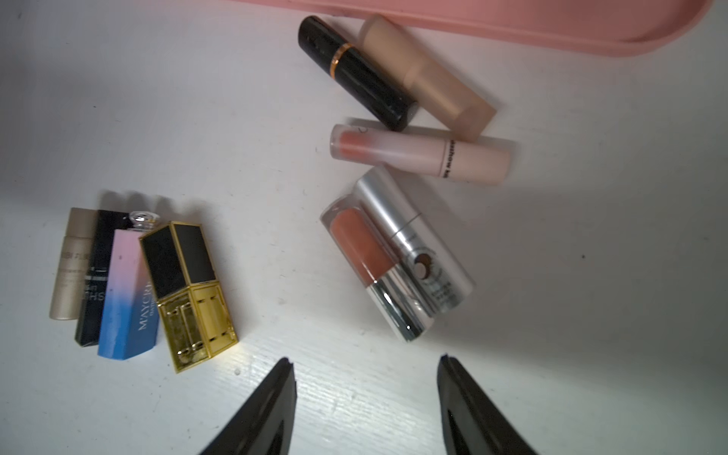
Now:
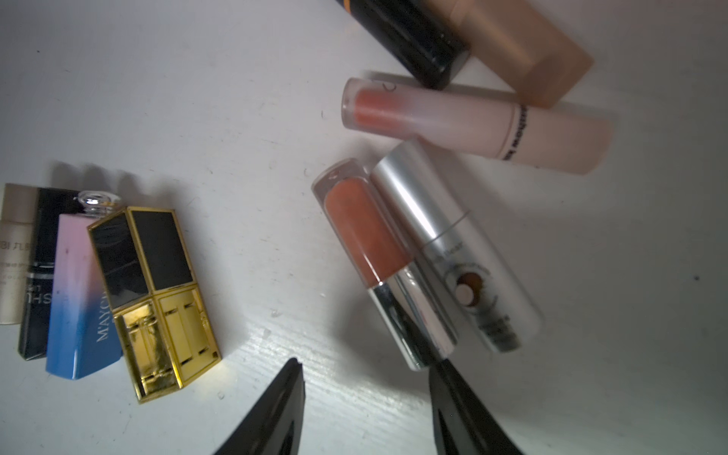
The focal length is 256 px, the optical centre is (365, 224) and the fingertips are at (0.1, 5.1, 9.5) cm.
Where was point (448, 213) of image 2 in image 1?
[405, 214]
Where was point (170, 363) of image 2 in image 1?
[201, 340]
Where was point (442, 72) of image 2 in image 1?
[399, 119]
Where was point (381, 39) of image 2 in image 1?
[357, 97]
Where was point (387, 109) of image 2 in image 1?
[362, 145]
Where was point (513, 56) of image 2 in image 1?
[446, 107]
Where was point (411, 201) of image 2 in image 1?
[380, 208]
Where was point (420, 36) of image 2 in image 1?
[383, 96]
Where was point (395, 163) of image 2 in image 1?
[368, 181]
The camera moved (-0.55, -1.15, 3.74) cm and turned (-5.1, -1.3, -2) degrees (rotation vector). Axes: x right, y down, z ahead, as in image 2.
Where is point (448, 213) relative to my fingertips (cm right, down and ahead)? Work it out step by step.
Same point in image 1: (405, 214)
Lens distortion: small
Corrected for the turn = (405, 214) rotated by (5.1, 1.3, 2) degrees = (412, 192)
Shift in x = 412 - 448 = -36 px
Pixels from centre = 412 - 365 = 47 px
Depth = (focal length * move right - pixels from centre * move ahead) / shift = (256 * (-0.55) - 47 * 3.74) / (-36) = (-140.8 - 175.78) / (-36) = -316.58 / (-36) = 8.8 cm
Right of the camera = (x - centre x) * depth / focal length = (448 - 365) * 8.8 / 256 = 2.9 cm
Down from the camera = (y - centre y) * depth / focal length = (213 - 224) * 8.8 / 256 = -0.4 cm
Offset = (right, down, depth) - fingertips = (2.9, -0.4, 8.8) - (0.1, 5.1, 9.5) = (2.8, -5.5, -0.7) cm
Between the fingers? no
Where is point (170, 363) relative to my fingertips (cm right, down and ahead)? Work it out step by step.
Same point in image 1: (201, 340)
Lens distortion: small
Corrected for the turn = (201, 340) rotated by (5.1, 1.3, 2) degrees = (211, 307)
Shift in y = 307 - 363 = -56 px
Pixels from centre = 307 - 224 = 83 px
Depth = (focal length * move down - pixels from centre * move ahead) / shift = (256 * (-1.15) - 83 * 3.74) / (-56) = (-294.4 - 310.42) / (-56) = -604.82 / (-56) = 10.8 cm
Right of the camera ≈ -8.3 cm
Down from the camera ≈ 5.5 cm
Offset = (right, down, depth) - fingertips = (-8.3, 5.5, 10.8) - (0.1, 5.1, 9.5) = (-8.4, 0.4, 1.3) cm
Between the fingers? no
